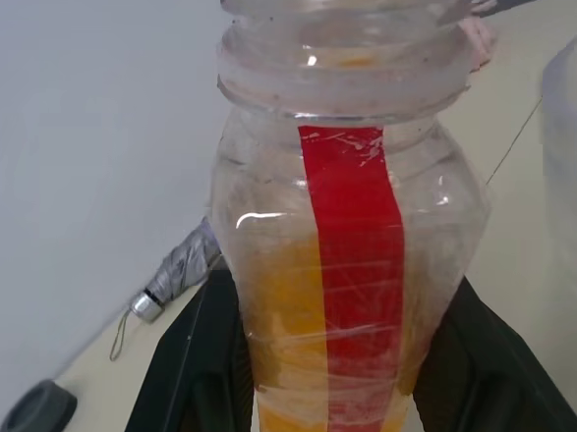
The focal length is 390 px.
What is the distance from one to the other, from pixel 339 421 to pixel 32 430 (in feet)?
1.420

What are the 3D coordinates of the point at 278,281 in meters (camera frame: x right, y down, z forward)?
(-0.002, 0.010, 0.061)

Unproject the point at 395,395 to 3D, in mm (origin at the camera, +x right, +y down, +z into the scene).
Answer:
(20, 33, 70)

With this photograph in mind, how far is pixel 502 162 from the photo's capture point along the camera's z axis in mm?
315

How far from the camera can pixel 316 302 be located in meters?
0.060

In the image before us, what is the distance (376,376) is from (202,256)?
41.7 centimetres

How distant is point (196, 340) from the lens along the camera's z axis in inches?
2.42

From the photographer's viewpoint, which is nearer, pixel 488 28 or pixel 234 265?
pixel 234 265

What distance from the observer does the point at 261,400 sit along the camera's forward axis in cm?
7.4

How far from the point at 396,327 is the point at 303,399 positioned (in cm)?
2.2

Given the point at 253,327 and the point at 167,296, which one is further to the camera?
the point at 167,296

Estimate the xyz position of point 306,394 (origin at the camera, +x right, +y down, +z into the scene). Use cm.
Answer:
(0.3, 3.2, 6.8)

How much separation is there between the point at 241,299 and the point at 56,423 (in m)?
0.435

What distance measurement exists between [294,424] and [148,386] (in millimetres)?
31

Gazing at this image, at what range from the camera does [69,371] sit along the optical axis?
18.65 inches

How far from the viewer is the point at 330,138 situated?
6.4cm

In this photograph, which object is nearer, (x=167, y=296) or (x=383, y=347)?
(x=383, y=347)

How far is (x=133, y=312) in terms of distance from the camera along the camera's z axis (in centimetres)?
44.9

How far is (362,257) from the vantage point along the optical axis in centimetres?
5.7

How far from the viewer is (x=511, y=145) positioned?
32.7 centimetres
